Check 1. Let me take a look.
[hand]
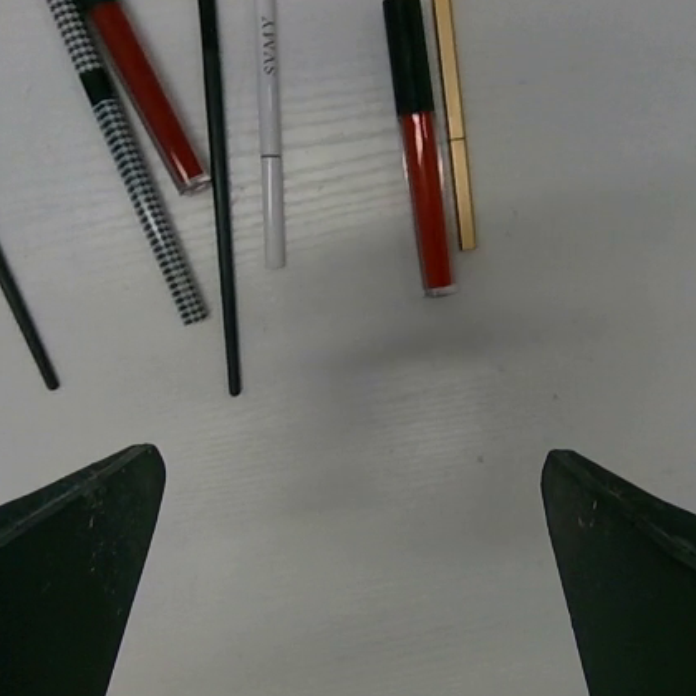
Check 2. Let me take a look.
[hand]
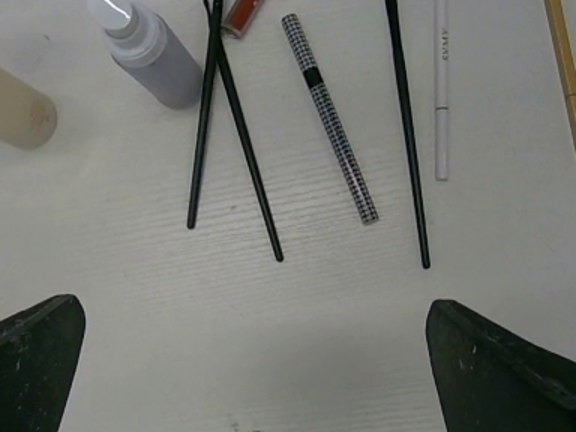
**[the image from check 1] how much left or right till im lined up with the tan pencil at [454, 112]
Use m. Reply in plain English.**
The lateral offset of the tan pencil at [454, 112] from the gripper fingertips is 0.033 meters right.

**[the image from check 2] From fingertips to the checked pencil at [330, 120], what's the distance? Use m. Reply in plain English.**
The checked pencil at [330, 120] sits 0.202 meters from the gripper's fingertips.

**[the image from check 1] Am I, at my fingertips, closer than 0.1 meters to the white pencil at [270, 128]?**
No

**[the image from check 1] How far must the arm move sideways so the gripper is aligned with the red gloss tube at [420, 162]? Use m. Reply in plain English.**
To line the gripper up with the red gloss tube at [420, 162], it needs to move 0.020 meters right.

